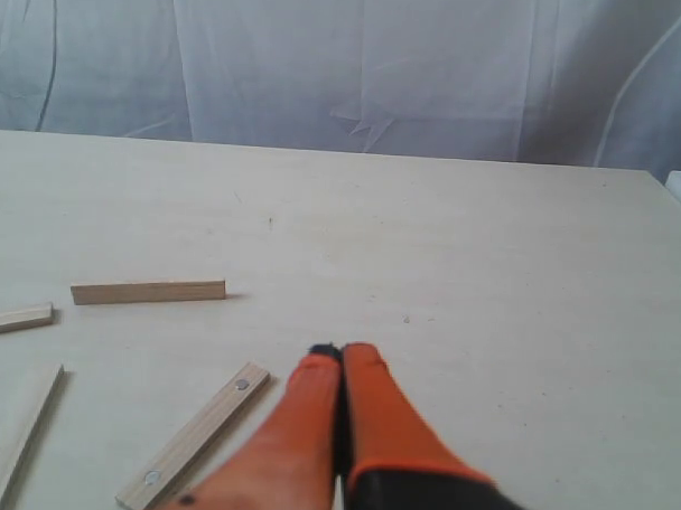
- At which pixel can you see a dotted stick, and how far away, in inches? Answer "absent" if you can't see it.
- (193, 438), 12.7 in
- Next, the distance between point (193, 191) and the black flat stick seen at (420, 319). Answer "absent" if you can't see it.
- absent
